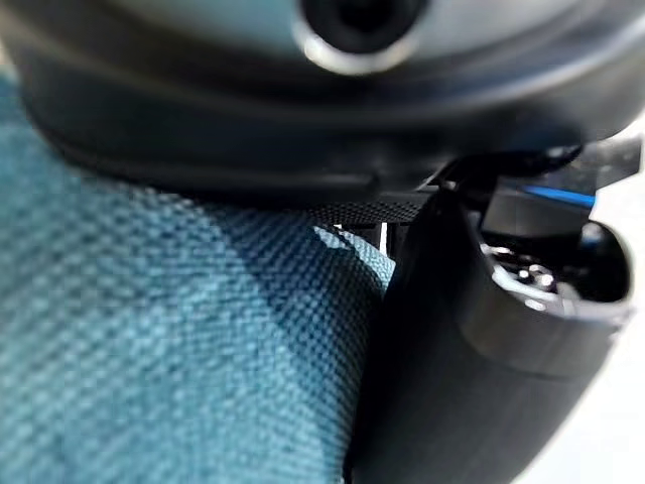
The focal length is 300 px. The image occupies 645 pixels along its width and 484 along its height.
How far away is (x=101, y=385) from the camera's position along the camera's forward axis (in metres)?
0.042

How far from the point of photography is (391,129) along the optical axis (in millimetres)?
48

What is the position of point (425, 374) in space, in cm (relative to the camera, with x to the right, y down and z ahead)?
(1.9, 2.6, 6.6)

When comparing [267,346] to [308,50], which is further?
[267,346]

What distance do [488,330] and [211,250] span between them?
5.5 centimetres

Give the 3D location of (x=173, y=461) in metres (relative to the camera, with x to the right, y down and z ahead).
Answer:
(-0.024, 0.031, 0.046)

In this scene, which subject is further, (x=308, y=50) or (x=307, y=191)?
(x=307, y=191)

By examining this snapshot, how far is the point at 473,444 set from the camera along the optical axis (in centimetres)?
6.9

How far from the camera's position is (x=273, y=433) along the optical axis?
0.061m

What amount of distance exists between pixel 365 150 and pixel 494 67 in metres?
0.021

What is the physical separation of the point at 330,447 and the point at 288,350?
0.028 m

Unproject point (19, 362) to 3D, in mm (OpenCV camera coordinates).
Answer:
(-40, 14, 38)

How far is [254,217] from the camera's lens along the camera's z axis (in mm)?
70

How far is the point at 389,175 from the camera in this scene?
0.197ft

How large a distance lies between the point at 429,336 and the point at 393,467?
0.039 meters

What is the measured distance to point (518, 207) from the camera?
0.061m

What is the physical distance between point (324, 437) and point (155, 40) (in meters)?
0.080

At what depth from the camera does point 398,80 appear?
1.70 inches

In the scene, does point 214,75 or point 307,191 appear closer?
point 214,75

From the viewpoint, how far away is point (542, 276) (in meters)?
0.063
